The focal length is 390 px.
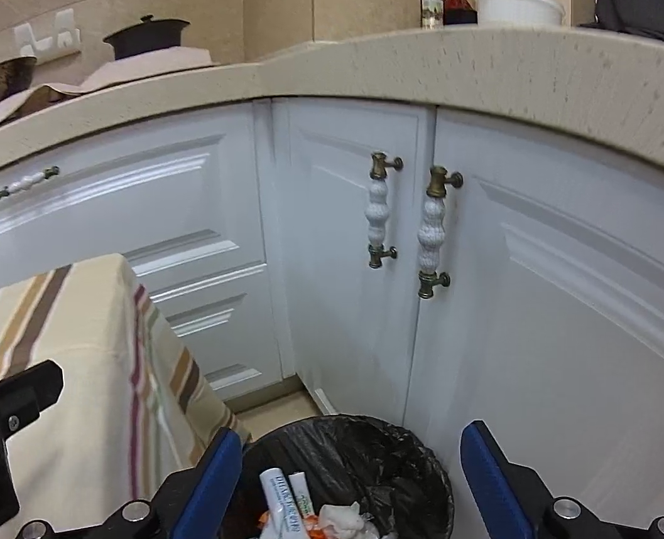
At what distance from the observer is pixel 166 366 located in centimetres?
47.6

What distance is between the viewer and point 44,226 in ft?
1.658

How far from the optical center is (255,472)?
432 millimetres

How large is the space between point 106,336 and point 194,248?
1.292ft

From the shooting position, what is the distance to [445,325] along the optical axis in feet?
1.165

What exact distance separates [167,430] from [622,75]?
1.433 ft

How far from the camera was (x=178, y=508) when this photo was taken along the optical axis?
0.068m

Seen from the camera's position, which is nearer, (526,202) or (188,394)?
(526,202)

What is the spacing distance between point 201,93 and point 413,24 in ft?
1.639

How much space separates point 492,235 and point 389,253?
132 mm

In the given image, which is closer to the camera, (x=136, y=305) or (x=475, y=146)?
(x=475, y=146)

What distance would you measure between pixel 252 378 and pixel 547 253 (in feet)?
2.454

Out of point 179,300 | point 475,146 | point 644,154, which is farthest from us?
point 179,300

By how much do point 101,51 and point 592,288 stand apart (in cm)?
122.1

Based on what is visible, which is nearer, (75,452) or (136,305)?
(75,452)

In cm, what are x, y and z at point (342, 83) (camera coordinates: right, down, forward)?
(0.9, -19.4, 36.6)

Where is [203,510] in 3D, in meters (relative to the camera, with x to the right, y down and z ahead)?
(-0.031, 0.054, 0.073)

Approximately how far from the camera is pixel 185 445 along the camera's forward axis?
356 millimetres

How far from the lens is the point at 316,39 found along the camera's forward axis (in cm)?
66.2

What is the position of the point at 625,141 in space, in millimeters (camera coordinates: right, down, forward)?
(138, -69, 139)

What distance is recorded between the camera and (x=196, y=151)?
599mm

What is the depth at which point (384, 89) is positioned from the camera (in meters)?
0.307

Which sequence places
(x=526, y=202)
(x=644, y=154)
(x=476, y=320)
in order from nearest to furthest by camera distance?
(x=644, y=154), (x=526, y=202), (x=476, y=320)
